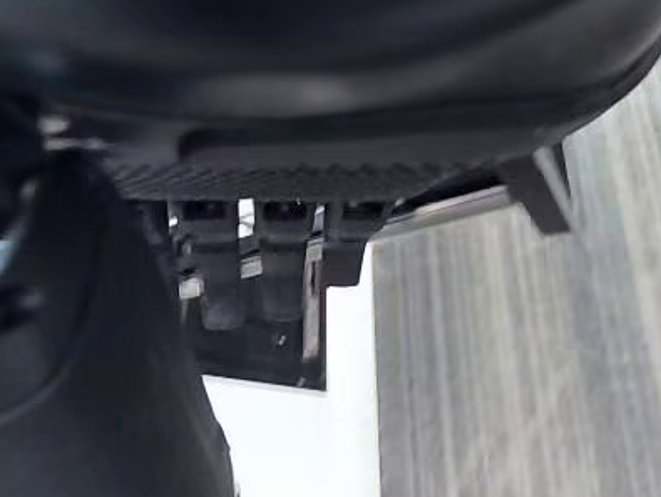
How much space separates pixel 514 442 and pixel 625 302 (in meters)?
0.20

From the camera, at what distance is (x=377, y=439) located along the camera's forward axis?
58.8cm

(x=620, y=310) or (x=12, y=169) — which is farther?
(x=620, y=310)

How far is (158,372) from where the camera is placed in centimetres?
6.1

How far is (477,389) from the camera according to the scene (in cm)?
65.6

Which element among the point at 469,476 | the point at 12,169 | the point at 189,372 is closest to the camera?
the point at 12,169

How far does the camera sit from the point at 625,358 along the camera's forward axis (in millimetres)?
555

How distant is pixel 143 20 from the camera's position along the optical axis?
4.5 centimetres

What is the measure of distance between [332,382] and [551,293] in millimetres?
284

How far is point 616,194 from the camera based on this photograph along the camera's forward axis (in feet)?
1.92

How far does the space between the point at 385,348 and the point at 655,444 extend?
0.29 m

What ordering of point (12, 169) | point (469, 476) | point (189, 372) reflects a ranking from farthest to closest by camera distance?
point (469, 476), point (189, 372), point (12, 169)

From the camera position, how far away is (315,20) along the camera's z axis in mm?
48

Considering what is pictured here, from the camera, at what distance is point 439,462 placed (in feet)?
2.21

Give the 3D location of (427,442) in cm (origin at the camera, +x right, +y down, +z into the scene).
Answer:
(12.6, 25.5, 67.7)

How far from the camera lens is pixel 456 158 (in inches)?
2.53

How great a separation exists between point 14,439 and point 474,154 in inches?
2.36

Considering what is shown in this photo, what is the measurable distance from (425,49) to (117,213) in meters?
0.04

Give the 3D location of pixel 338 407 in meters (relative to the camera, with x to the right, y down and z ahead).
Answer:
(0.008, 0.171, 0.547)

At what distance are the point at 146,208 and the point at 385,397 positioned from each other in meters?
0.56

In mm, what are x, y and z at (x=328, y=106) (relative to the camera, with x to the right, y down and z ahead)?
(0, -16, 55)

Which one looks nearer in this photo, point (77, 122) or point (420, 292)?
point (77, 122)

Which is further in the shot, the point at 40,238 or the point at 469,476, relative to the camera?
the point at 469,476
